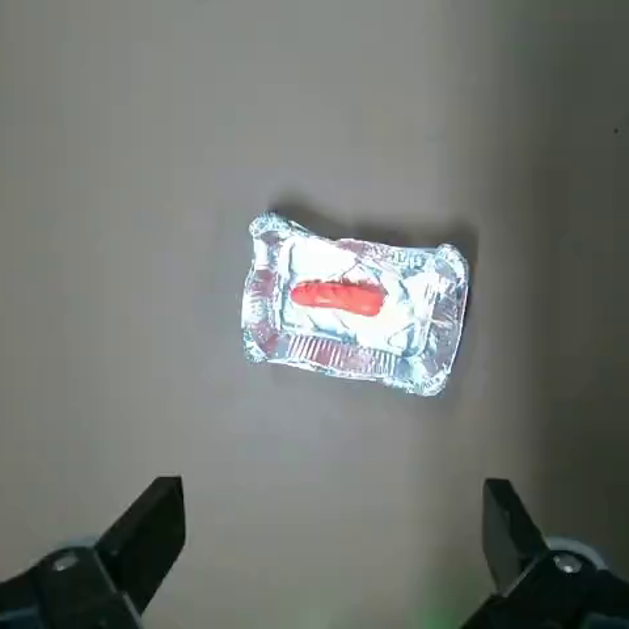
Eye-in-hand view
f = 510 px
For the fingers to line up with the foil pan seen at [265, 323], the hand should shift 10.0cm to the left.
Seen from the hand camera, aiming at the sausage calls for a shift up.
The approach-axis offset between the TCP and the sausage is 37.8cm.
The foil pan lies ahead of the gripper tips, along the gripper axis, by 37.2cm.
